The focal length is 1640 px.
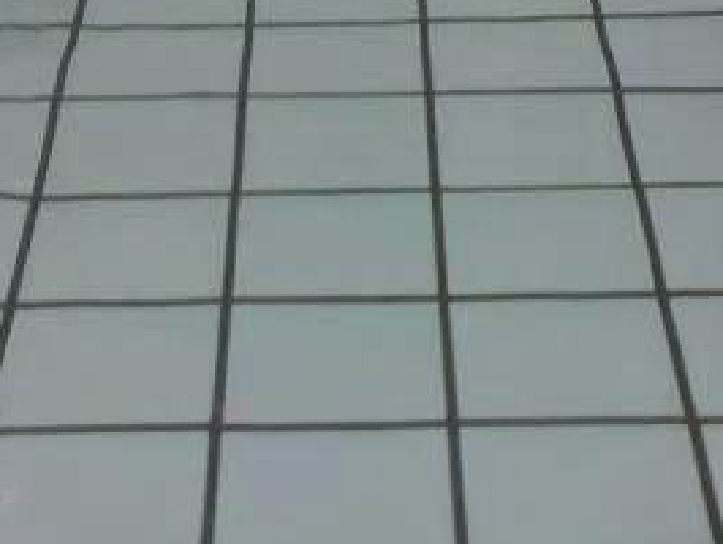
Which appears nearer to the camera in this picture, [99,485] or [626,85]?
[99,485]

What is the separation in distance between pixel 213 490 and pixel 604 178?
12.8 cm

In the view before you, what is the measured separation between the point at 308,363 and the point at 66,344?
0.050 meters

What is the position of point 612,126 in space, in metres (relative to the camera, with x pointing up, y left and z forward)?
(0.035, -0.060, 0.392)

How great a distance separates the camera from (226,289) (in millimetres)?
346

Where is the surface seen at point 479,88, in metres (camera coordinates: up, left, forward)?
(0.045, -0.029, 0.405)

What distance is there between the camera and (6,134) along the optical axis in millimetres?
387

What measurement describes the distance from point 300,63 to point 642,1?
0.309 ft

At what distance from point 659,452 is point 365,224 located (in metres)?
0.088

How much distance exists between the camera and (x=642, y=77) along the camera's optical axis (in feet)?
1.341

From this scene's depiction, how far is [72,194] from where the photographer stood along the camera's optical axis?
370 mm

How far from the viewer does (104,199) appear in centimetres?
36.8

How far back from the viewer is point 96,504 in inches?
11.80

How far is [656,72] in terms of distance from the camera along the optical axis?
41.1cm

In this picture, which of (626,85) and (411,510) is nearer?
(411,510)

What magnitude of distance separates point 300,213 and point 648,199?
0.257 feet

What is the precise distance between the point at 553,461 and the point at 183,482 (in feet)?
0.228

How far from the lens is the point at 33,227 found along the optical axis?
360 millimetres

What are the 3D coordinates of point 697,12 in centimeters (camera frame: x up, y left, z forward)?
(6.8, -8.7, 43.2)

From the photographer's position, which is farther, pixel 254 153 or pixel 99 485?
pixel 254 153

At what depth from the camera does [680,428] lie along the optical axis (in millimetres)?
317
